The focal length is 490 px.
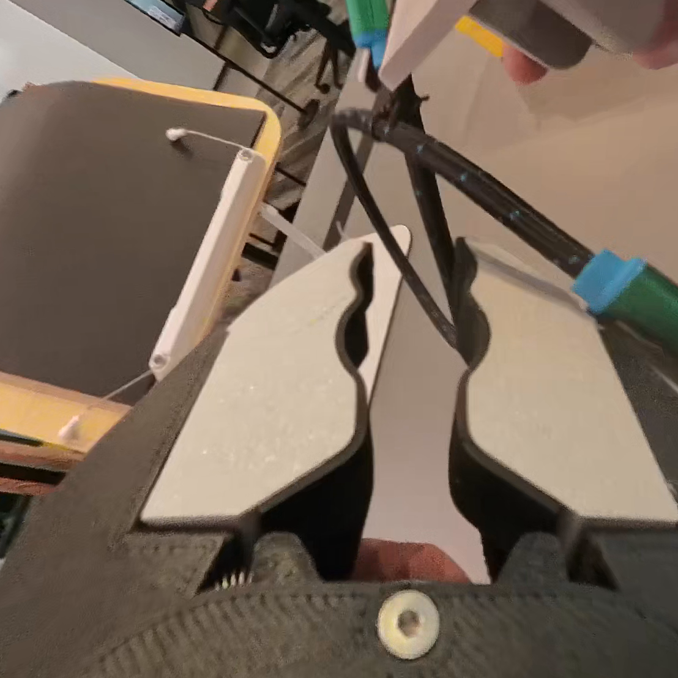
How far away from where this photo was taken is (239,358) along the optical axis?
91mm

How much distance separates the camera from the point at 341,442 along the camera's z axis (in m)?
0.07

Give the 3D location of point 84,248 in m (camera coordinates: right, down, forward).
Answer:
(-0.215, -0.085, 0.466)

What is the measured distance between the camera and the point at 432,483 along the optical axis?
371 millimetres

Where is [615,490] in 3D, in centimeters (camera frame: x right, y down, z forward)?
(3.7, 2.0, 6.3)

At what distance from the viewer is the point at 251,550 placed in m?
0.07

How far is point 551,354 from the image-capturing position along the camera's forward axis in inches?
3.27

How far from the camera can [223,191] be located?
43.0cm

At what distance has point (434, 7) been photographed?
0.10 m

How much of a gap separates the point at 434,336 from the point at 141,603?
1.230 ft

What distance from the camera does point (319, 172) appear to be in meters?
0.79

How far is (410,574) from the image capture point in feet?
0.92

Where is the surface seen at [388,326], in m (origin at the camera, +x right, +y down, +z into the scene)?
(0.054, -0.016, 0.479)
